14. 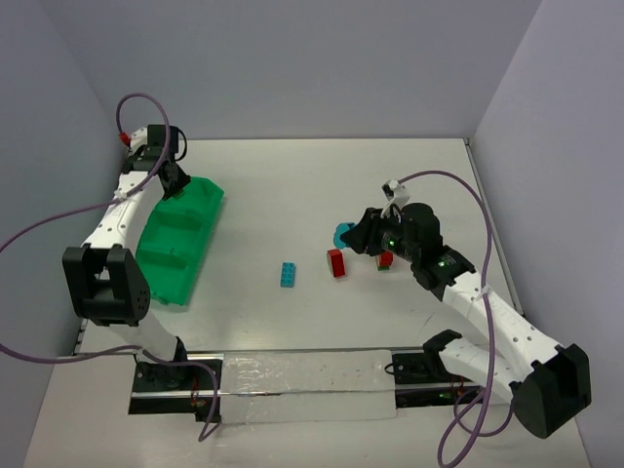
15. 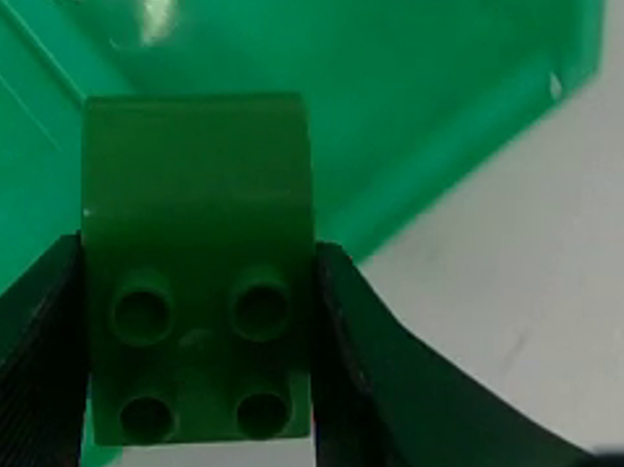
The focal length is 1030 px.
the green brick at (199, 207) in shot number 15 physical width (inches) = 1.1
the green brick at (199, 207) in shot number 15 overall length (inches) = 1.8
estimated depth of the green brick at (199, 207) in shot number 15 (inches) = 5.2
